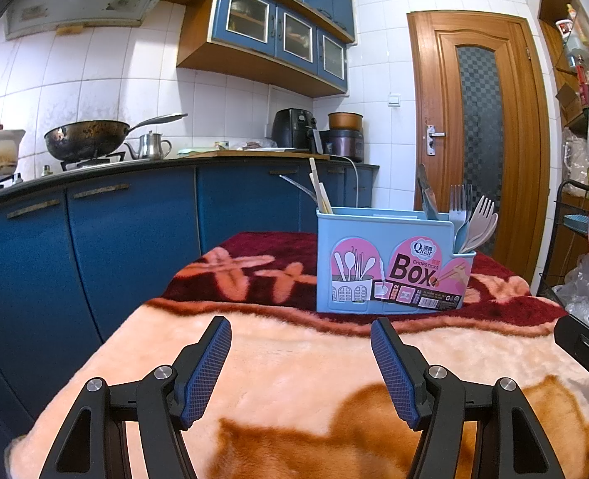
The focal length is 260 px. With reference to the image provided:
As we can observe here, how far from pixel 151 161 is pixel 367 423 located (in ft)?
2.207

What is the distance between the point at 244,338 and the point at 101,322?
0.573 m

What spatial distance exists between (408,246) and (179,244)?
63.4 cm

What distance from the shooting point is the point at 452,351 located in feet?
0.606

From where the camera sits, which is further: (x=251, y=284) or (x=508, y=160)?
(x=508, y=160)

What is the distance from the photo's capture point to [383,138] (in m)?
1.516

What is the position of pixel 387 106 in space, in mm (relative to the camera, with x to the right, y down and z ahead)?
(596, -875, 1435)

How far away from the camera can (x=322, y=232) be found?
256mm

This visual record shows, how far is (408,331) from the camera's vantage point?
0.223 m

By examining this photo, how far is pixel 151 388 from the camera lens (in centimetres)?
6.2

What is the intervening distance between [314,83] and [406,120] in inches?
24.47

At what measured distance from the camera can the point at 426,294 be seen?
25.4 cm

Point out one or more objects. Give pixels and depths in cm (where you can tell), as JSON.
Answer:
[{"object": "wooden door", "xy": [484, 135], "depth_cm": 106.4}, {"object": "counter", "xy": [122, 202], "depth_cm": 53.6}, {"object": "blanket-covered table", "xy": [309, 364], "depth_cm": 18.9}, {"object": "wok", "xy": [87, 137]}, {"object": "light blue utensil box", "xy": [392, 260], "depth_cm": 24.7}, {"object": "knife", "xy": [428, 195], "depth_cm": 23.2}]

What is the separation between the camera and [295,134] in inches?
49.28

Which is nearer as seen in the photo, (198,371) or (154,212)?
(198,371)

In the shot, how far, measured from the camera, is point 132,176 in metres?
0.544

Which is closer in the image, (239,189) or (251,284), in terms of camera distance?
(251,284)

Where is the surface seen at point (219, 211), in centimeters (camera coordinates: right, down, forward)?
(-23.5, -9.0, 77.9)
